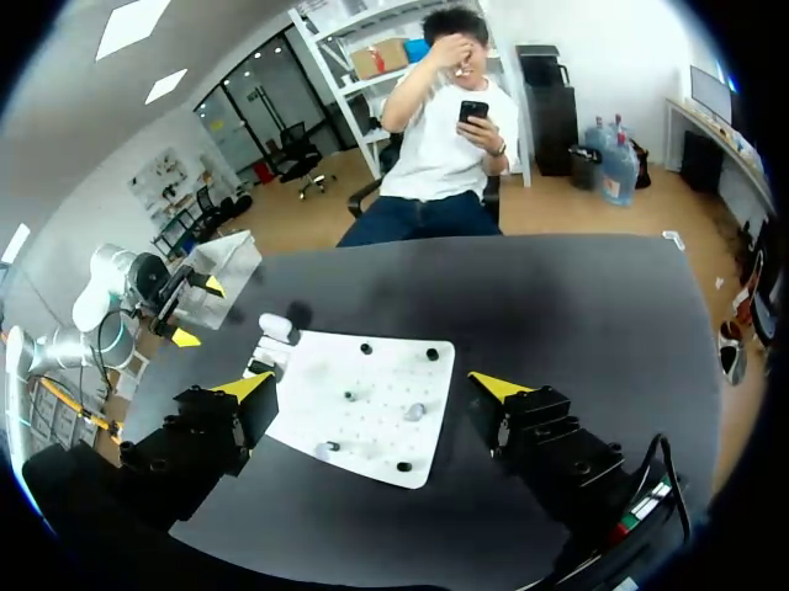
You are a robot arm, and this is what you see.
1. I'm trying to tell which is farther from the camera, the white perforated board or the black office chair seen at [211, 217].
black office chair
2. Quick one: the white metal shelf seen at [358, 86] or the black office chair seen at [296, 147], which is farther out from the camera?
black office chair
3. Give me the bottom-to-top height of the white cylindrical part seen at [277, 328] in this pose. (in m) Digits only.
0.048
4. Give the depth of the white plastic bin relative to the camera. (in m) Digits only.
0.513
